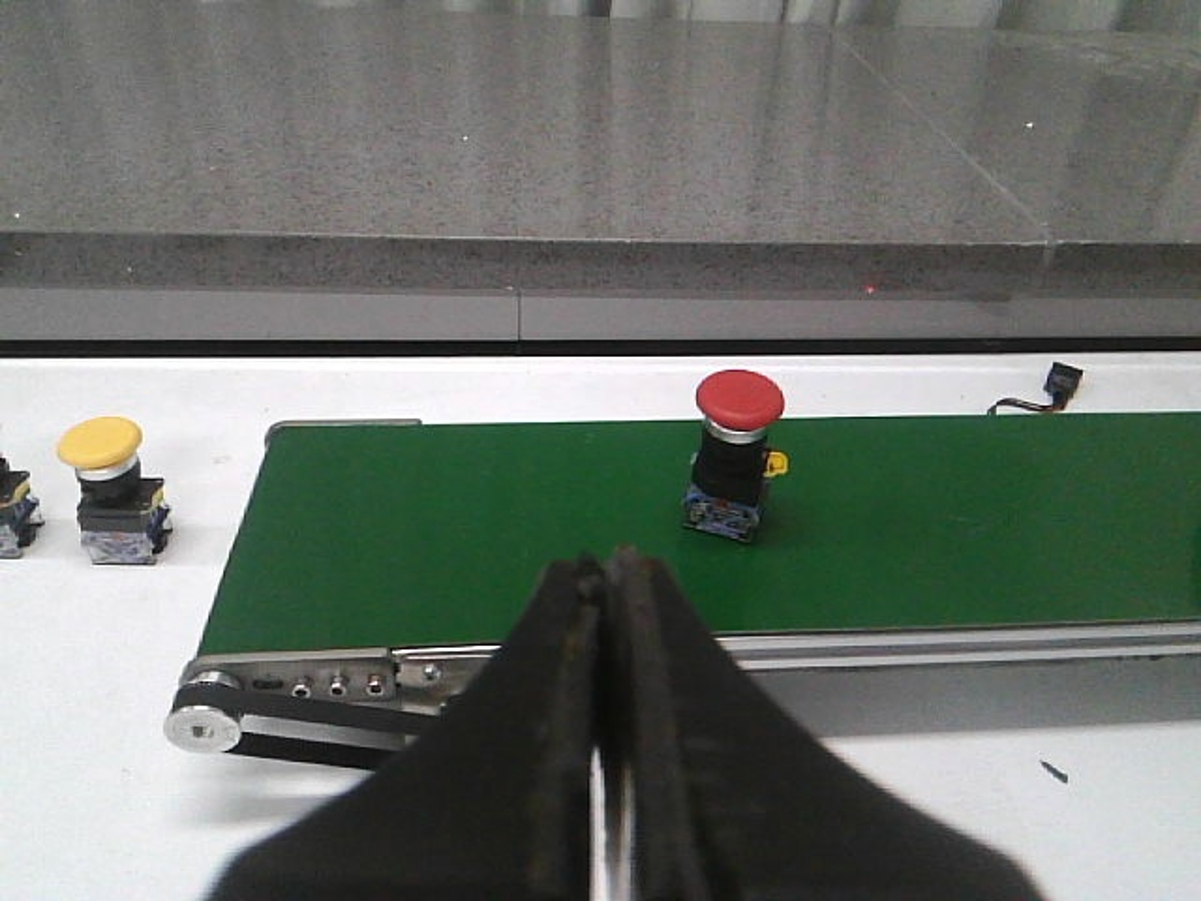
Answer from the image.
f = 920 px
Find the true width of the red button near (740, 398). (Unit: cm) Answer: 3.8 cm
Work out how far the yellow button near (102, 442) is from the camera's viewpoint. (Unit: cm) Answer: 46.2 cm
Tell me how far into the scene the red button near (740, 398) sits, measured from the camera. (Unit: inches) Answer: 15.9 in
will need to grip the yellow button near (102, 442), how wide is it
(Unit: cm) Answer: 3.8 cm
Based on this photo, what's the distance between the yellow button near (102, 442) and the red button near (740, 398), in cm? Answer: 31.4 cm
